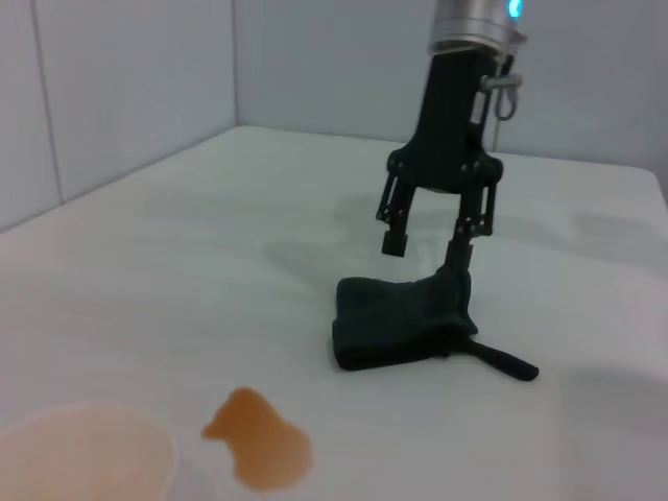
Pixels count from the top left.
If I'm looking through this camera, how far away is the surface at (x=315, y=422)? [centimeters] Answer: It's about 36.6 centimeters away.
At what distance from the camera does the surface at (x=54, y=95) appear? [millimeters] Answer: The surface at (x=54, y=95) sits about 623 millimeters away.
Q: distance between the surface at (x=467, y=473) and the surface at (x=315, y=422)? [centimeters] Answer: The distance is about 8.7 centimeters.
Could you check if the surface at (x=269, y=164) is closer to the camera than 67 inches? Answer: Yes.
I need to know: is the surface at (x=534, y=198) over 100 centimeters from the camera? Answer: No.
